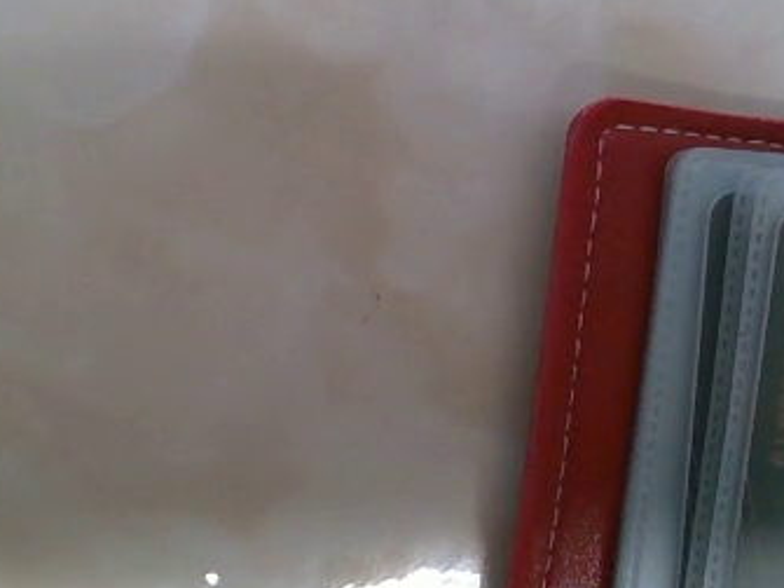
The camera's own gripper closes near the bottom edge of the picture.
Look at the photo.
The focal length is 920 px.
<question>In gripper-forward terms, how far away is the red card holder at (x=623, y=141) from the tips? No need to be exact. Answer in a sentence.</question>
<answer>I'd say 33 mm.</answer>
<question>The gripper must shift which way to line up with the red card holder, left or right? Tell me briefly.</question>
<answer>Right, judging by the image.</answer>
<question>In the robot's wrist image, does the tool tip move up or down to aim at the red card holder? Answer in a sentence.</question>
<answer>Move the hand up.</answer>
